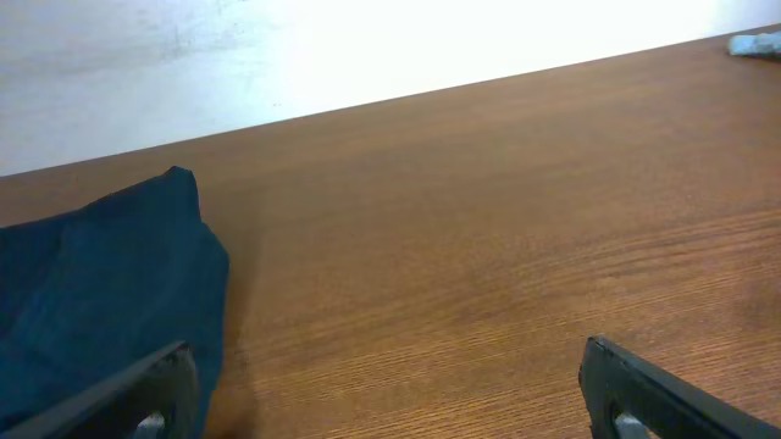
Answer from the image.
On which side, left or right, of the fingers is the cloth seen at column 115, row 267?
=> Left.
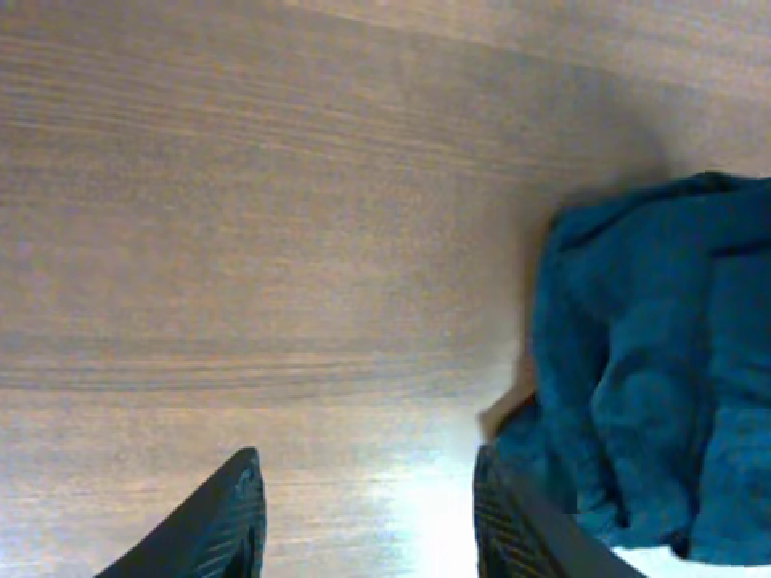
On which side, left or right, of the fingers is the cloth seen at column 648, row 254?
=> Right.
